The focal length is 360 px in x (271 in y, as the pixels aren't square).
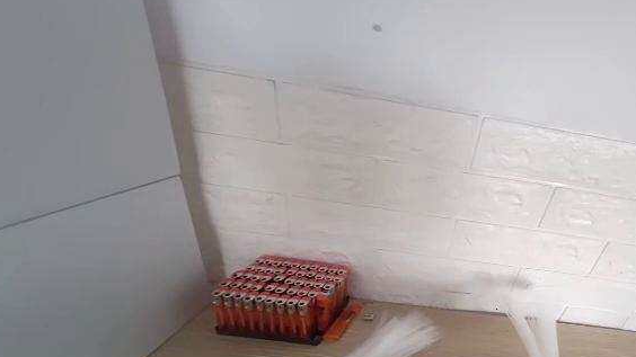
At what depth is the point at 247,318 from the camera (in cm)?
44.5

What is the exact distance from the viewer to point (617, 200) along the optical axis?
1.062 feet

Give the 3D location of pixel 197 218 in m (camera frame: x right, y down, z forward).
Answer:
(-0.139, 0.071, 0.546)

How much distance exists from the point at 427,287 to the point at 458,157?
0.250 metres

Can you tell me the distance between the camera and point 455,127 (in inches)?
14.63

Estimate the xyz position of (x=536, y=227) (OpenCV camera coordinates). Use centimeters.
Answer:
(24.8, 6.6, 37.4)

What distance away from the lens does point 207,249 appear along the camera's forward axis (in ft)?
1.872

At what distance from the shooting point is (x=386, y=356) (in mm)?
366

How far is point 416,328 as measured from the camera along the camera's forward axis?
1.354 ft

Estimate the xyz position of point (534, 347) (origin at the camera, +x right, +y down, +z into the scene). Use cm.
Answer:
(18.0, 20.0, 25.3)

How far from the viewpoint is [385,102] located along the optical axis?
391 mm

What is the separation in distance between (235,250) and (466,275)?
1.032 feet

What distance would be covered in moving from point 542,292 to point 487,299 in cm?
8.1

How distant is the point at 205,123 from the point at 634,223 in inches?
19.58

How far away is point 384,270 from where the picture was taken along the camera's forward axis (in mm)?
486

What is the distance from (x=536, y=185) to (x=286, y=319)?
352 millimetres

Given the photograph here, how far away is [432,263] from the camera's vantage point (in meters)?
0.453
